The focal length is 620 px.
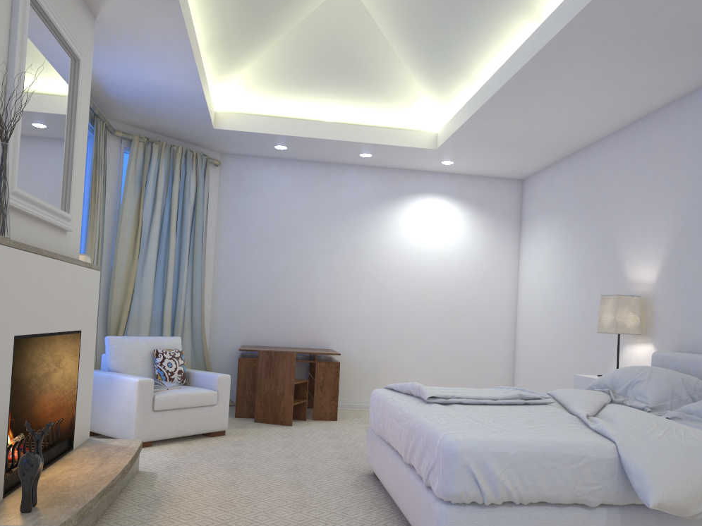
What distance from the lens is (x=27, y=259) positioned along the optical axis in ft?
8.02

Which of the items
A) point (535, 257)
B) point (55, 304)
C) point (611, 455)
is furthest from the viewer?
point (535, 257)

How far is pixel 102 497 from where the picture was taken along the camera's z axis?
8.12ft

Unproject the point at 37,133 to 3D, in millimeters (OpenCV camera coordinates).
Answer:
(-1353, -556, 2735)

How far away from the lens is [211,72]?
16.5ft

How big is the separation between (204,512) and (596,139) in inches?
166

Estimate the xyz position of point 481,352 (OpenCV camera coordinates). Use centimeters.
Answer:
(137, 95, 652)

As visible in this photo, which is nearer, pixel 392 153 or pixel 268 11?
pixel 268 11

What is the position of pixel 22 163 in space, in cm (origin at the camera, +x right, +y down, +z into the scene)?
(-134, -41, 258)

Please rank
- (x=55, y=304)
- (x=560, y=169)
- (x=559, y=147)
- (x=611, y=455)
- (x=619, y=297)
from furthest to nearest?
(x=560, y=169) → (x=559, y=147) → (x=619, y=297) → (x=55, y=304) → (x=611, y=455)

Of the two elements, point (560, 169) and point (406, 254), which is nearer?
point (560, 169)

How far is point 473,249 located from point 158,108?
3394mm

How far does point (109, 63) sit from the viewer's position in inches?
164

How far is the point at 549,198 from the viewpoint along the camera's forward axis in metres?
6.05

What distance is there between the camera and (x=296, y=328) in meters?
6.28

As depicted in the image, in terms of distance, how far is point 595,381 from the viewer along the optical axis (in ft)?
13.0

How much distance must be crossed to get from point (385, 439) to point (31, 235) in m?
1.92

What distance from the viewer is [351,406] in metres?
6.27

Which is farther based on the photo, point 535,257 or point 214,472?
point 535,257

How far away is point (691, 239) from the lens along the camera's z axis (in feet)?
13.0

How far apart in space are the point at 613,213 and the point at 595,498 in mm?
3194

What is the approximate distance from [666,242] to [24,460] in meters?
3.96

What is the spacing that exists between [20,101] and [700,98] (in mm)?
3844
